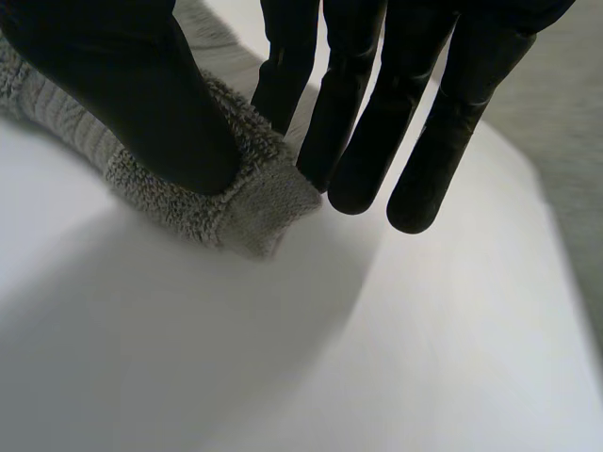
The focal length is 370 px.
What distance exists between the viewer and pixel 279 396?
12.9 centimetres

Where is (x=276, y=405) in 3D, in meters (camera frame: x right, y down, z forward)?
(-0.007, 0.063, 0.127)

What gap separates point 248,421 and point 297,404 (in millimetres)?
19

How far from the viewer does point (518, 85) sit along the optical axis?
54.7 cm

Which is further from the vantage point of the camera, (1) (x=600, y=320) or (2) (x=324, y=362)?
(1) (x=600, y=320)

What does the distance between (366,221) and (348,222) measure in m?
0.01

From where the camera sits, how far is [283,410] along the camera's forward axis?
0.419ft

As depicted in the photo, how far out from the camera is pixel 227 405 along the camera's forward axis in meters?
0.12

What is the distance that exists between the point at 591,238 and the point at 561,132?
0.631 feet

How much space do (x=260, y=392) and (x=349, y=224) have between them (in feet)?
0.32

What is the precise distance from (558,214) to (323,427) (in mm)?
643

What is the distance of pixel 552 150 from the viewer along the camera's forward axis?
1.864 ft

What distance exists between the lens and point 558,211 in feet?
1.99

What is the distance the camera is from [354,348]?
0.15 meters

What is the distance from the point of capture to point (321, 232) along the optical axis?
180 millimetres

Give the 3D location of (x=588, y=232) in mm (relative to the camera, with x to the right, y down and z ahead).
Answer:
(477, 15, 603)

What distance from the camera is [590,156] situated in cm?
55.4

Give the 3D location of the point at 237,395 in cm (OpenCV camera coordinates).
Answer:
(-2.0, 5.7, 12.3)
